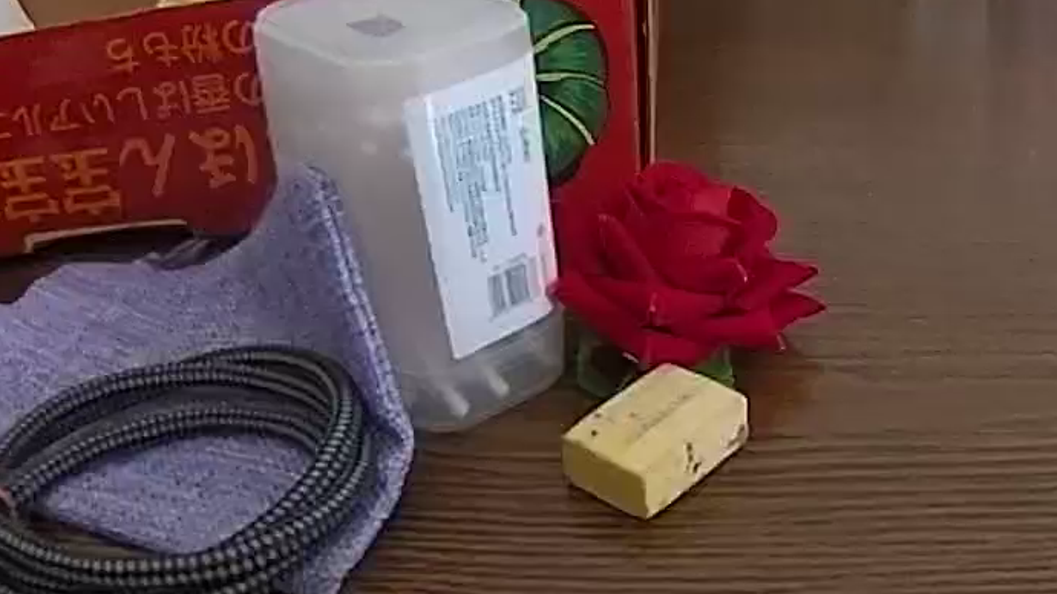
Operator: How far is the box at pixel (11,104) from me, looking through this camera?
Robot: approximately 28.3 centimetres
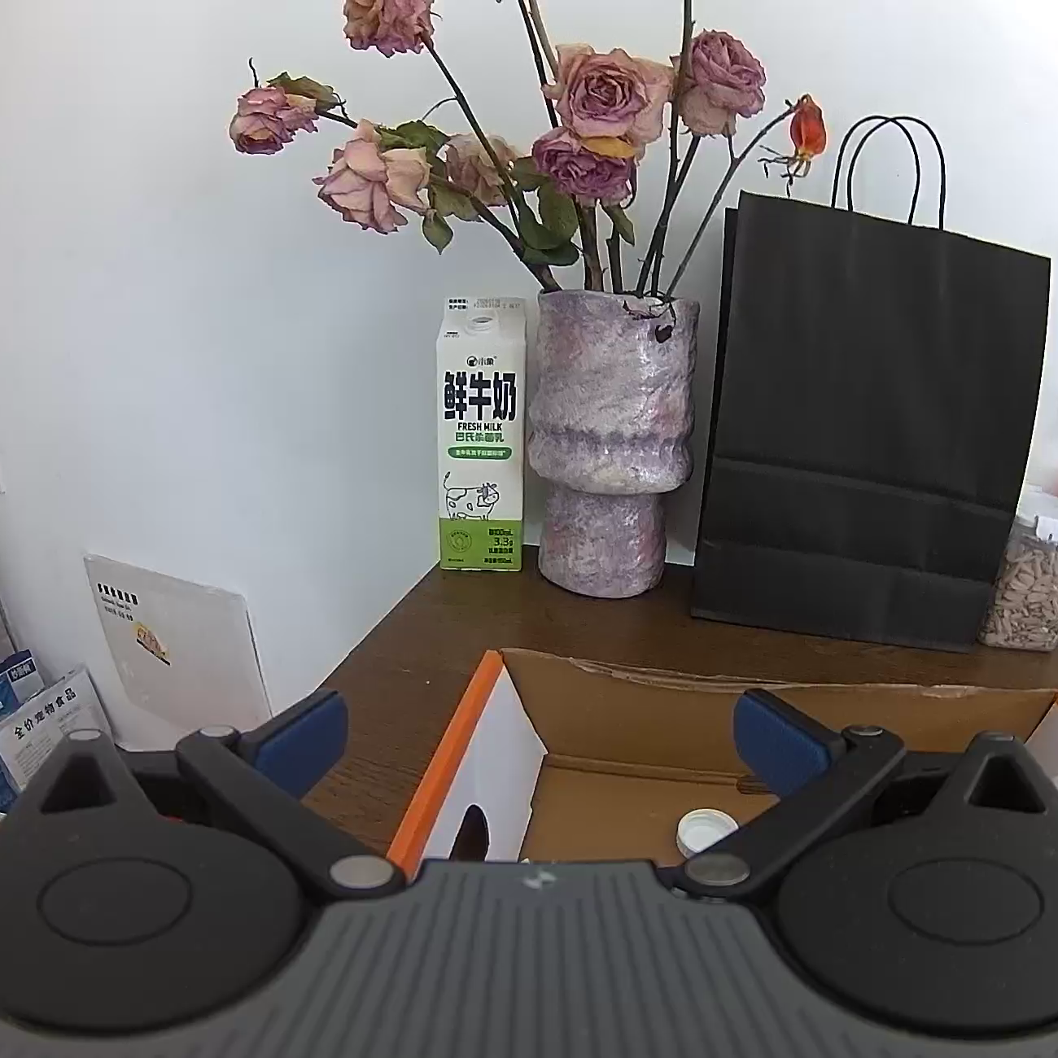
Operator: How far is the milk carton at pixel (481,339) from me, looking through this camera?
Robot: approximately 46.6 centimetres
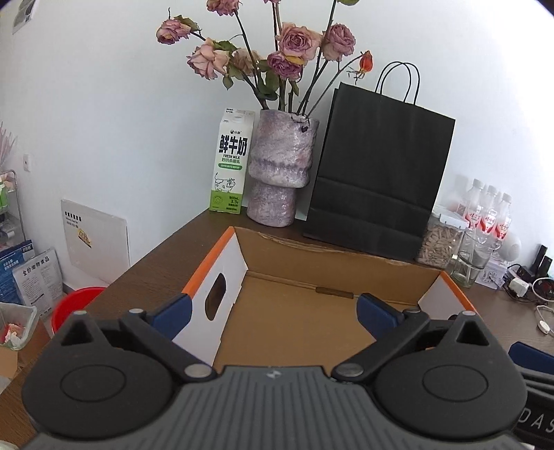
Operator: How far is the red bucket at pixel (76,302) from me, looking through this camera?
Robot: approximately 75.8 centimetres
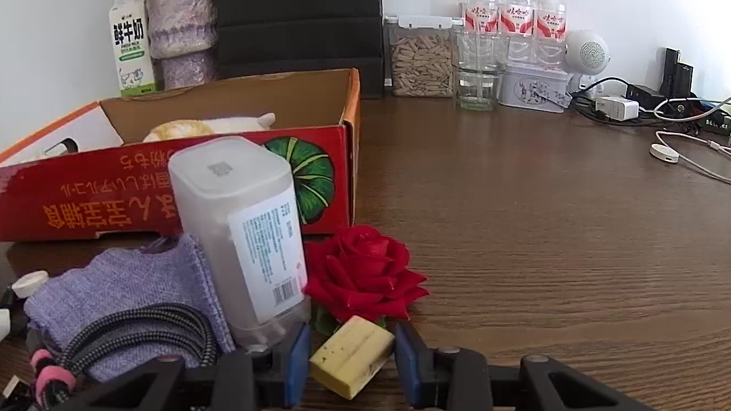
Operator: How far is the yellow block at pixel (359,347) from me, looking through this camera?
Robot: approximately 14.8 centimetres
